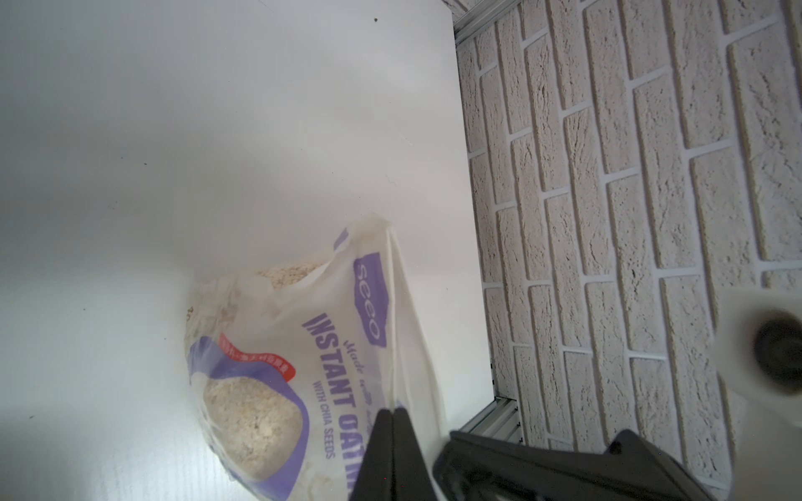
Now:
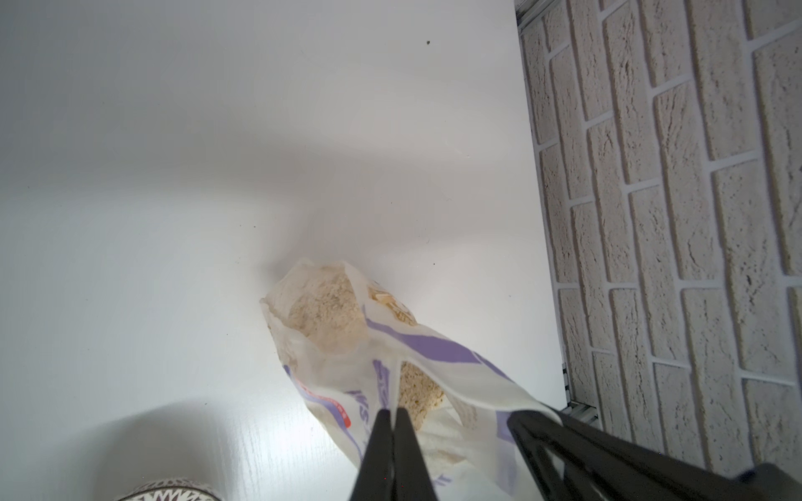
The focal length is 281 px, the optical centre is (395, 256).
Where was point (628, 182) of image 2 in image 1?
[544, 189]
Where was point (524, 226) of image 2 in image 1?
[459, 223]
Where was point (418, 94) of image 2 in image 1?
[364, 68]
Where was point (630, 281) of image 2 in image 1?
[545, 278]
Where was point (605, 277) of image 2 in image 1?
[524, 275]
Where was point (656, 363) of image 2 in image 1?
[565, 352]
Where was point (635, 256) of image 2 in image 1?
[549, 255]
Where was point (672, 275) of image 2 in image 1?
[578, 271]
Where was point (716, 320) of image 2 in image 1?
[610, 309]
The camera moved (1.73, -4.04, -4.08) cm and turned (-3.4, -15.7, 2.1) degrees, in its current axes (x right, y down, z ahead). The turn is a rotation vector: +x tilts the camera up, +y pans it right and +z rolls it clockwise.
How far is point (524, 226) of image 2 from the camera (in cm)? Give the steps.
In image 1: (459, 223)
Lens distortion: small
With the camera's turn undone = (459, 223) rotated by (3.4, 15.7, -2.1) degrees = (547, 197)
Shift in y = 197 − 226 = -29 px
Pixels from centre = 197 − 256 = -59 px
Depth = (focal length × move down − pixels from centre × move ahead) ÷ shift = (281 × (-4.04) − (-59) × (-4.08)) ÷ (-29) = (-1135.24 − 240.72) ÷ (-29) = -1375.96 ÷ (-29) = 47.4 cm
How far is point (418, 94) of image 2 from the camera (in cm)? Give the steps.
In image 1: (364, 68)
Lens distortion: small, but non-square pixels can throw off triangulation
Depth ≈ 39.6 cm
